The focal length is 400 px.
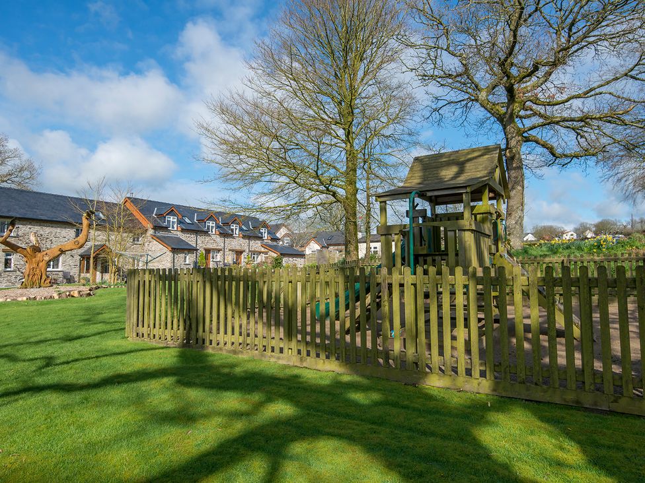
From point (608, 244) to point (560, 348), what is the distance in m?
16.0

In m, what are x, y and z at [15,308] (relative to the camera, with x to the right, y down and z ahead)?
(-10.53, 2.30, 13.66)

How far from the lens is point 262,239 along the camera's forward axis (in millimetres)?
54656

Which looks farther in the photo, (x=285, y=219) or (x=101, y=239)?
(x=101, y=239)

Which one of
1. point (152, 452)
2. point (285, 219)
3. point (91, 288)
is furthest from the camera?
point (91, 288)

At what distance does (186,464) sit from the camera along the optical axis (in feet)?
10.0

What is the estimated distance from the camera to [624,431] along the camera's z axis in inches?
140

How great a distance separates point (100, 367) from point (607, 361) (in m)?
6.44

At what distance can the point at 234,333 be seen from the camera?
21.9 feet

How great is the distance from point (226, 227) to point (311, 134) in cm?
3645

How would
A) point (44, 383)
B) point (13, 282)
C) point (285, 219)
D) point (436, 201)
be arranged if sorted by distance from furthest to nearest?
point (13, 282) > point (285, 219) > point (436, 201) > point (44, 383)

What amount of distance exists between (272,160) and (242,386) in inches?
442

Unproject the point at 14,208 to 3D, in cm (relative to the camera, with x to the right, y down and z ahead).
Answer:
(-2628, -279, 3400)

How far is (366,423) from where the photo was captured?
3830mm

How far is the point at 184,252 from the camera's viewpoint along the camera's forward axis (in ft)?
138

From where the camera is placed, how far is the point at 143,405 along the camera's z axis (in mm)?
4320

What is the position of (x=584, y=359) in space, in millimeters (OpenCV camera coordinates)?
(2742, 1234, 4164)

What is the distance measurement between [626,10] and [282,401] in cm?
1768

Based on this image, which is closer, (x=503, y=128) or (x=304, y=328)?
(x=304, y=328)

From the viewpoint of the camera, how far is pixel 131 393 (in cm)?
469

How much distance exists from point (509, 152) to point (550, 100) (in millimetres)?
3276

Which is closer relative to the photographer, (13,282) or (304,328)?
(304,328)

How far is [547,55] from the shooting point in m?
16.7
